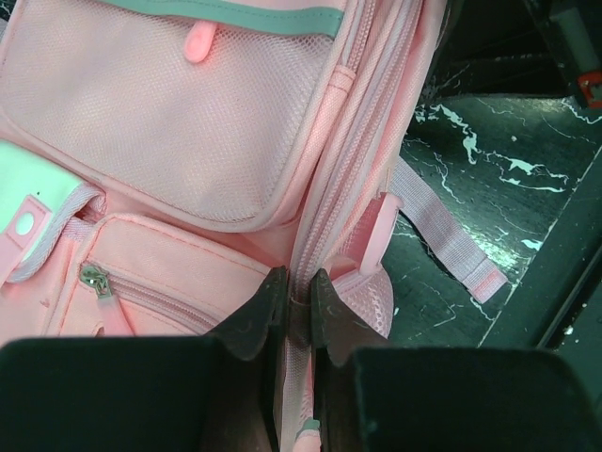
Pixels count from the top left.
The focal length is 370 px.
Q: Estimate depth: point (117, 164).
A: Point (117, 164) sits about 15.5 centimeters away.
Q: Estimate depth: point (304, 51).
A: Point (304, 51) sits about 12.9 centimeters away.
Q: Estimate depth: point (104, 236).
A: Point (104, 236) sits about 16.4 centimeters away.
Q: Estimate depth: point (514, 182).
A: Point (514, 182) sits about 26.2 centimeters away.
Q: Estimate depth: point (551, 46).
A: Point (551, 46) sits about 12.4 centimeters away.
